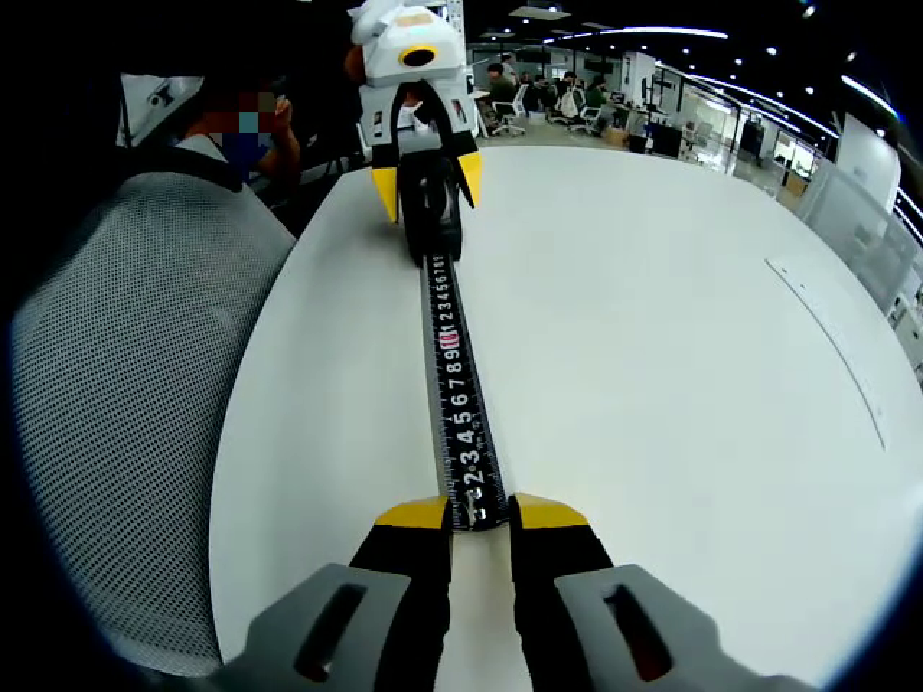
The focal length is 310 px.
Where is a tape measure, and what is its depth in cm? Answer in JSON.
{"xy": [469, 469], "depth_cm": 12.2}
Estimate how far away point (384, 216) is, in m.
0.317
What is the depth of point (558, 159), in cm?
45.3
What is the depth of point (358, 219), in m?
0.322
